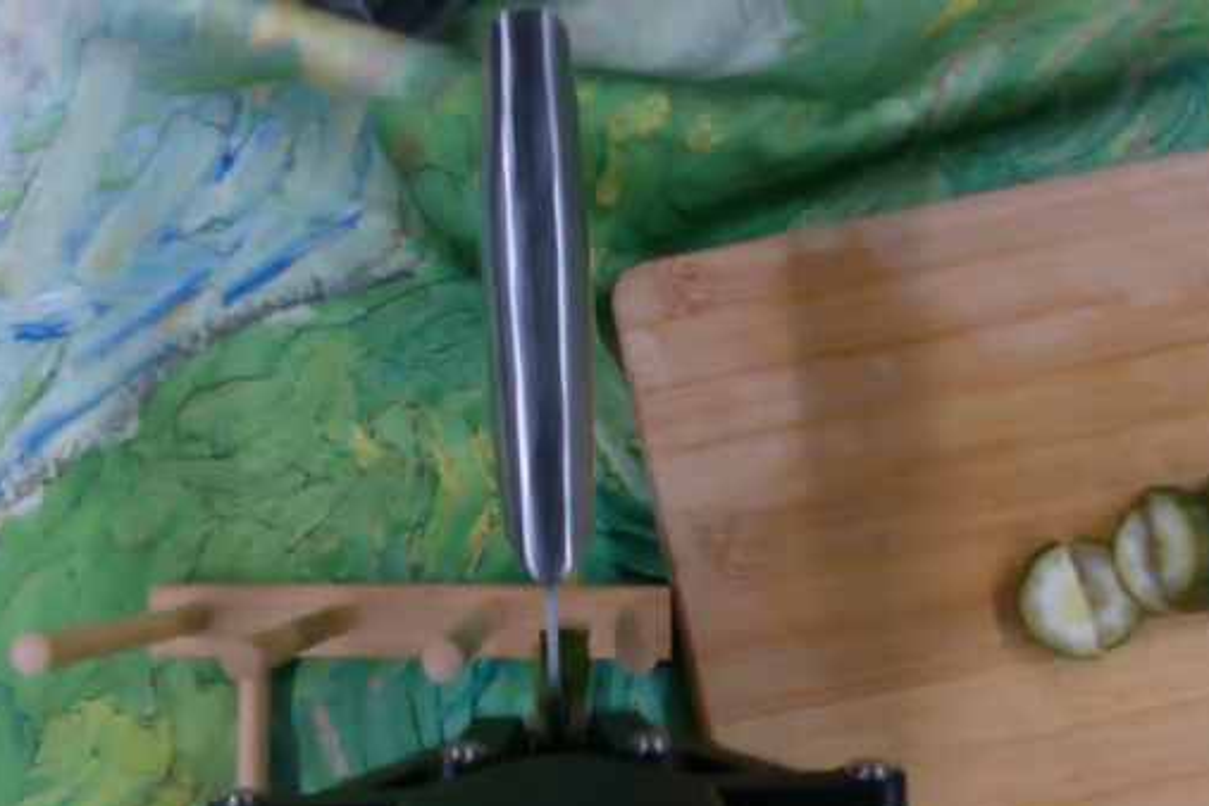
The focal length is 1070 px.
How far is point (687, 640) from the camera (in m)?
0.319
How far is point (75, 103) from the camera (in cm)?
34.5
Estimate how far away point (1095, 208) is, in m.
0.323
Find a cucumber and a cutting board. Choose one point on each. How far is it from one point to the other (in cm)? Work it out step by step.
Cucumber: pixel (1079, 609), depth: about 30.9 cm
Cutting board: pixel (931, 373), depth: about 32.1 cm
Difference in the image plane: about 7.8 cm
Depth difference = 32.1 - 30.9 = 1.2 cm
Distance = sqrt(difference in the image plane^2 + depth difference^2) = sqrt(7.8^2 + 1.2^2) = 7.9 cm
